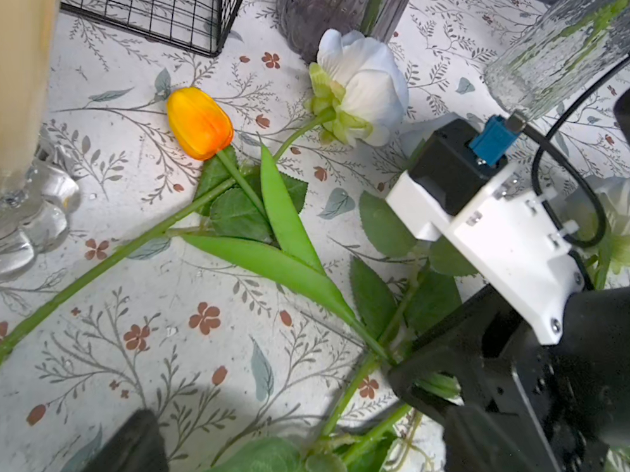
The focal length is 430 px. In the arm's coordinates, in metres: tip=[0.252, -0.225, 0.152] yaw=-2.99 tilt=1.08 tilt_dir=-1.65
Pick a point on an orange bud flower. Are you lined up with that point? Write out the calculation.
Orange bud flower: at (201, 126)
Spot straight below the gripper: (183, 454)
Offset right in the image ≈ -0.019 m, ignoring height (the point only appears right of the landing spot because of the viewpoint)
Offset up in the image ≈ 0.156 m
Image right, in the arm's axes = (cos(yaw), sin(yaw)) = (cos(-2.99), sin(-2.99)) = (-0.989, -0.151)
Image up, in the arm's axes = (-sin(yaw), cos(yaw)) = (0.151, -0.989)
Move = offset right × image right + offset up × image up = -0.019 × (-0.989, -0.151) + 0.156 × (0.151, -0.989) = (0.042, -0.151) m
Target = tip + move = (0.252, -0.225) + (0.042, -0.151) = (0.294, -0.376) m
Length of the move = √(0.042² + (-0.151)²) = 0.157 m
Lined up (within 0.02 m)? 0.157 ≥ 0.02, so no
